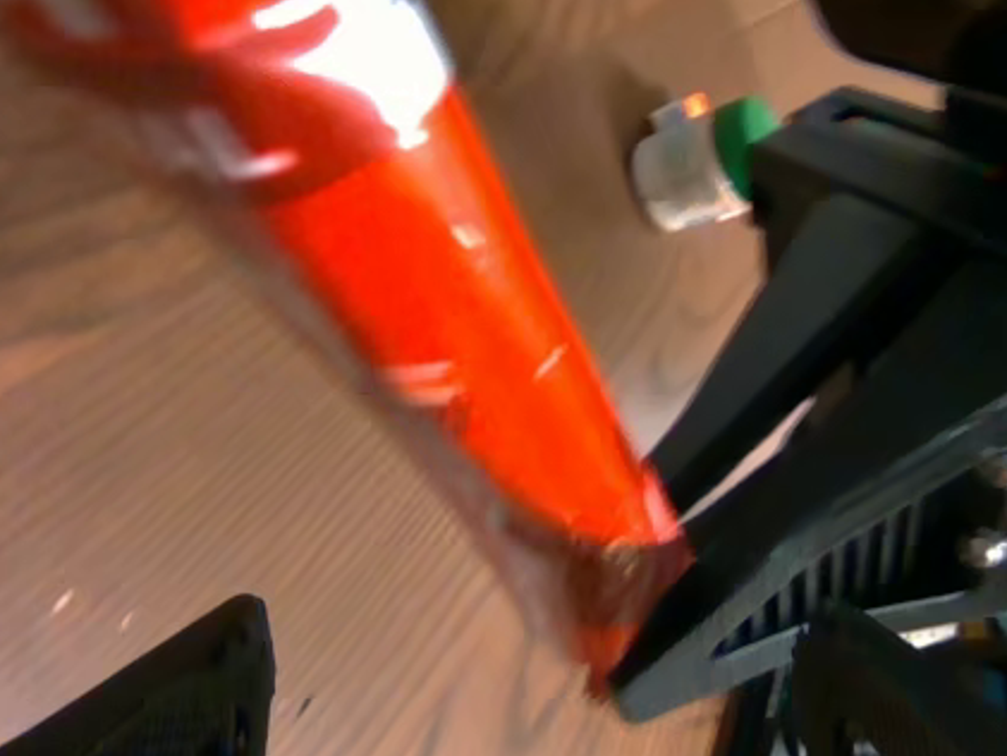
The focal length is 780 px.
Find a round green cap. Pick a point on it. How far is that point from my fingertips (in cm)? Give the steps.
Where the fingertips would meet: pixel (521, 638), depth ≈ 9.5 cm
Round green cap: pixel (733, 113), depth ≈ 50.0 cm
Ahead = object depth − fingertip depth = 50.0 − 9.5 = 40.5 cm
Right of the fingertips ≈ 13.2 cm
Down from the fingertips ≈ -19.5 cm
Distance = √(ahead² + right² + down²) = √(40.5² + 13.2² + (-19.5)²) = 46.8 cm
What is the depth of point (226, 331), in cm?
25.9
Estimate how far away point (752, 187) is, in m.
0.146
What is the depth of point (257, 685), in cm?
9.6
